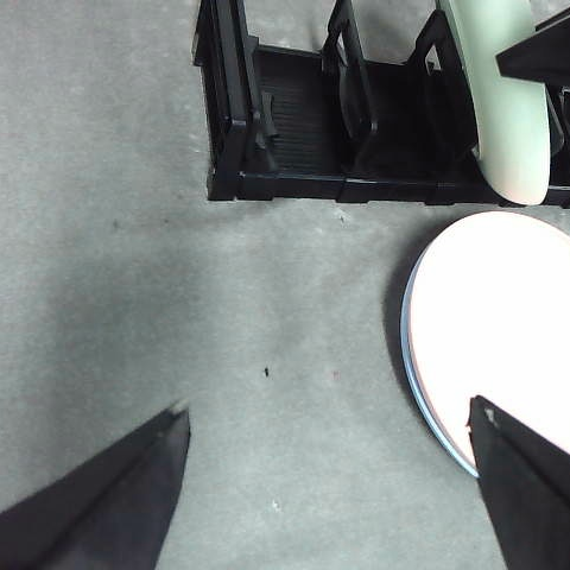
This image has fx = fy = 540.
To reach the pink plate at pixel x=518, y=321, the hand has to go right.
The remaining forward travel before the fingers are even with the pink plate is 26 centimeters.
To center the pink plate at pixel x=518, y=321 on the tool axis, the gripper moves 14 centimeters right and 9 centimeters down.
